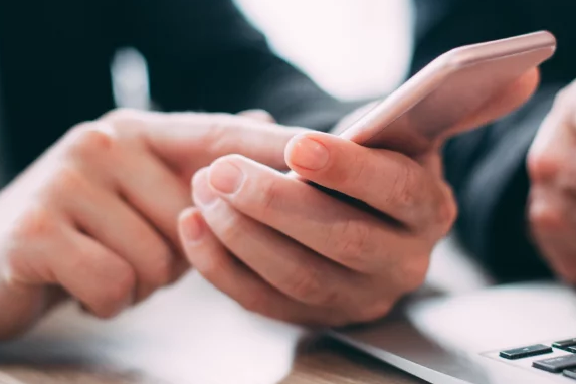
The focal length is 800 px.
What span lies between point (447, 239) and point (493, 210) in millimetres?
207

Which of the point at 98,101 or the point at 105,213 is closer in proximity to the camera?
the point at 105,213

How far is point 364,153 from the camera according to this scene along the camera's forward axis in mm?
362

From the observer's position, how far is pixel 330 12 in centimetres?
233

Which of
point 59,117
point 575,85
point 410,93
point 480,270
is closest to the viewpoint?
point 410,93

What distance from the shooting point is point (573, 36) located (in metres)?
0.88

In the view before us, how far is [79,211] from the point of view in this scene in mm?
462

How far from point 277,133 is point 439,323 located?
137 mm

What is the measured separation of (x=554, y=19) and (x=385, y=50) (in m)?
1.51

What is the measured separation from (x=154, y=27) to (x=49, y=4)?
0.14 metres

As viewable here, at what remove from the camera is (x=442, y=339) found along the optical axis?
40 cm

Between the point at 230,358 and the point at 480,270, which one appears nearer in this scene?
the point at 230,358

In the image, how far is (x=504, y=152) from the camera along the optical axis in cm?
62

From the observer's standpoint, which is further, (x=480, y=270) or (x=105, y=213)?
(x=480, y=270)

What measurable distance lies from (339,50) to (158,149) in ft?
6.36

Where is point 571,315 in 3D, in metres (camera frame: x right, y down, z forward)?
(0.16, 0.07, 0.43)

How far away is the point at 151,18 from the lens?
99 centimetres

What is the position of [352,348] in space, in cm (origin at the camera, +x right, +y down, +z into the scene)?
(3, 8, 43)

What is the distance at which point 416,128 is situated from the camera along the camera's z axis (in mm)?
371

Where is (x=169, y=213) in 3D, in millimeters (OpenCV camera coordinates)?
(-68, 12, 467)

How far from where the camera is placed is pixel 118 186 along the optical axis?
472mm

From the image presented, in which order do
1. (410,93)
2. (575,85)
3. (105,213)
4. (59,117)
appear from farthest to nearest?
1. (59,117)
2. (575,85)
3. (105,213)
4. (410,93)

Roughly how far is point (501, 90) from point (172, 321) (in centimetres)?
27
